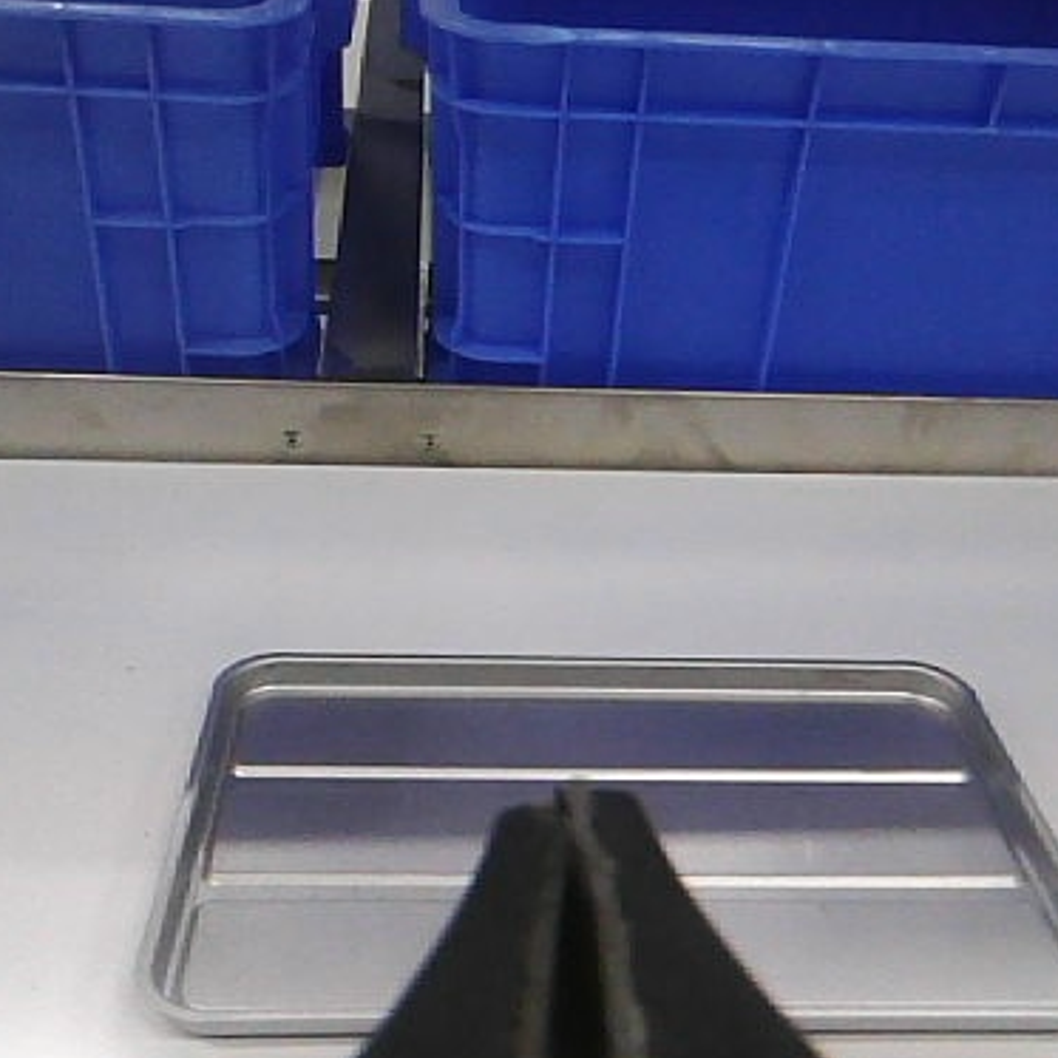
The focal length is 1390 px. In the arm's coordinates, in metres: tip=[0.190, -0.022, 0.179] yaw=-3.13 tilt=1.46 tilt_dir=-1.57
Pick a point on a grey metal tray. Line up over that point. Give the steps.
Grey metal tray: pixel (838, 855)
Spot straight below the gripper: below the picture
Gap right in the picture ≈ 0.078 m
Gap up in the picture ≈ 0.210 m
Picture right, in the arm's axes = (cos(yaw), sin(yaw)) = (cos(-3.13), sin(-3.13)) = (-1.000, -0.012)
Picture up, in the arm's axes = (-sin(yaw), cos(yaw)) = (0.012, -1.000)
Move = gap right × picture right + gap up × picture up = 0.078 × (-1.000, -0.012) + 0.210 × (0.012, -1.000) = (-0.075, -0.211) m
Target = tip + move = (0.190, -0.022) + (-0.075, -0.211) = (0.115, -0.233) m
Distance to move = √((-0.075)² + (-0.211)²) = 0.224 m
Already lined up (within 0.02 m)? 0.224 ≥ 0.02, so no
